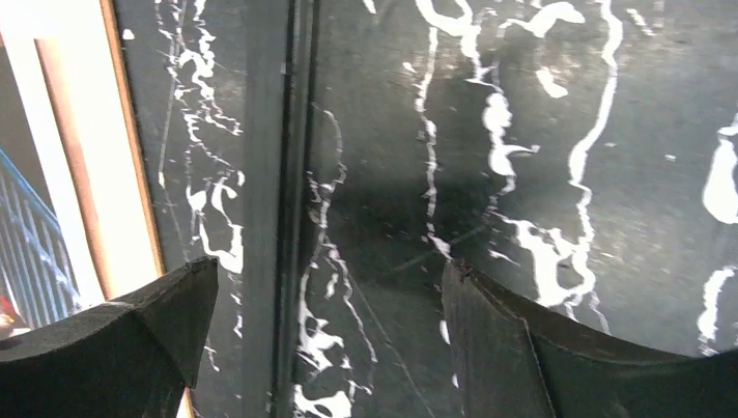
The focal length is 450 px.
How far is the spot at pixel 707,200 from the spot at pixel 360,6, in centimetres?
approx. 13.4cm
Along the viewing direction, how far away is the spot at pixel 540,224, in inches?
approx. 6.5in
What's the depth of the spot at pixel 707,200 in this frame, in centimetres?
approx. 15.1cm
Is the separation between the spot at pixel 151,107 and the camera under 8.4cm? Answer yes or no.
no
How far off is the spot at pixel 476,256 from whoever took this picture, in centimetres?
approx. 17.3cm
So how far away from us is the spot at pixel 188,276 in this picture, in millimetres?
approx. 120mm
